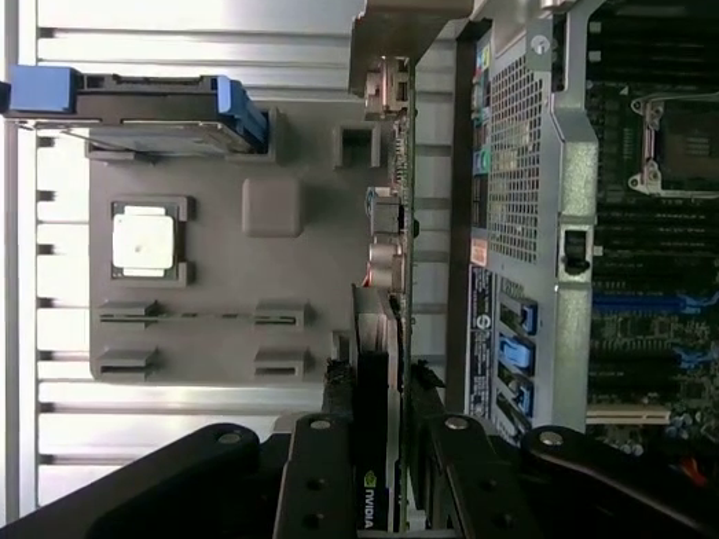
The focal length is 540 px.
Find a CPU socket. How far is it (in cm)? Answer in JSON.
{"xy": [699, 136], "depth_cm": 39.1}
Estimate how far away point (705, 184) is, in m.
0.39
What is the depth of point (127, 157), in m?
0.36
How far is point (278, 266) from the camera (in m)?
0.40
